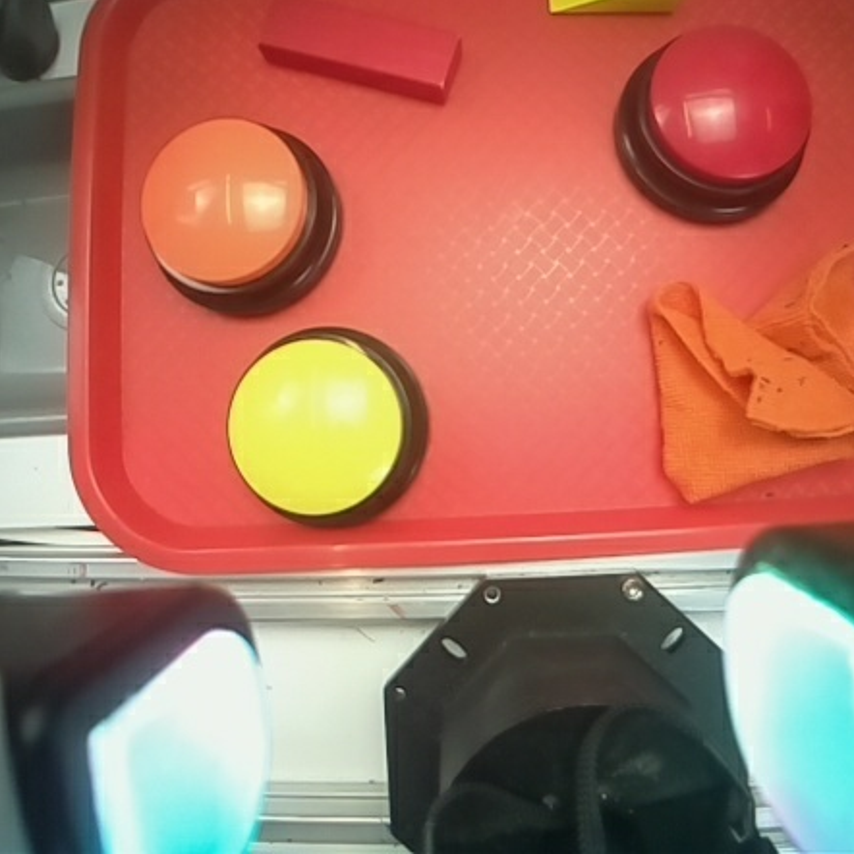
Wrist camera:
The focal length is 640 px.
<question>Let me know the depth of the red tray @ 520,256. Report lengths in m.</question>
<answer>about 0.303 m</answer>
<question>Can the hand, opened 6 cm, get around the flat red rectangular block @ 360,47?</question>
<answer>yep</answer>
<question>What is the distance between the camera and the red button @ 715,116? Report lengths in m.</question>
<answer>about 0.267 m</answer>
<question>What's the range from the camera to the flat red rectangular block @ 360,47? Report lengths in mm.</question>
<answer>about 297 mm</answer>
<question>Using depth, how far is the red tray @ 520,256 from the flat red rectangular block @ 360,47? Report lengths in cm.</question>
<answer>about 12.6 cm</answer>
